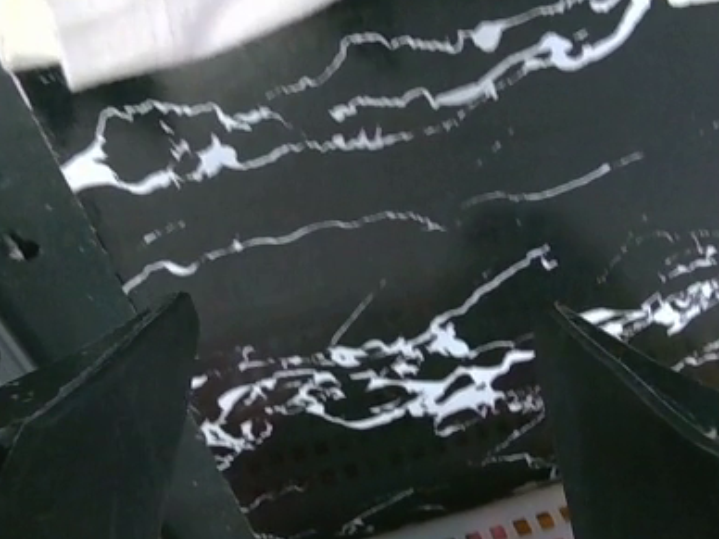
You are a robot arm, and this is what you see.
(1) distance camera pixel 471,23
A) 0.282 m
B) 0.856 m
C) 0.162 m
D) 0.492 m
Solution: C
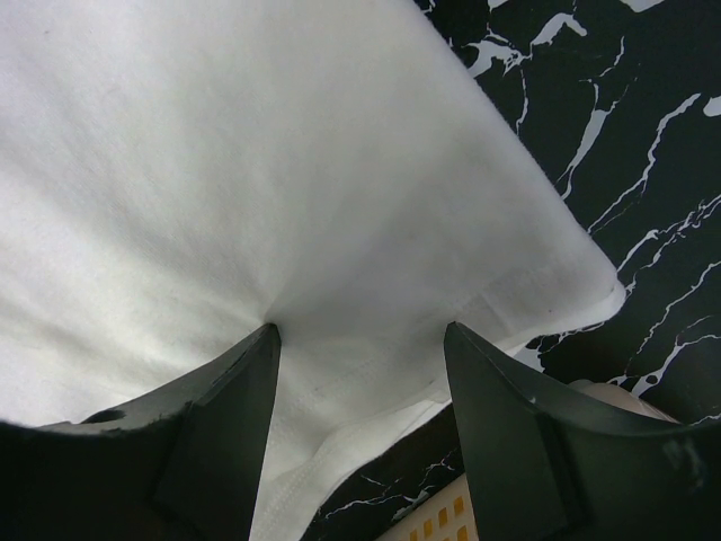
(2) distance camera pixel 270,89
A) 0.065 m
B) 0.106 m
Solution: B
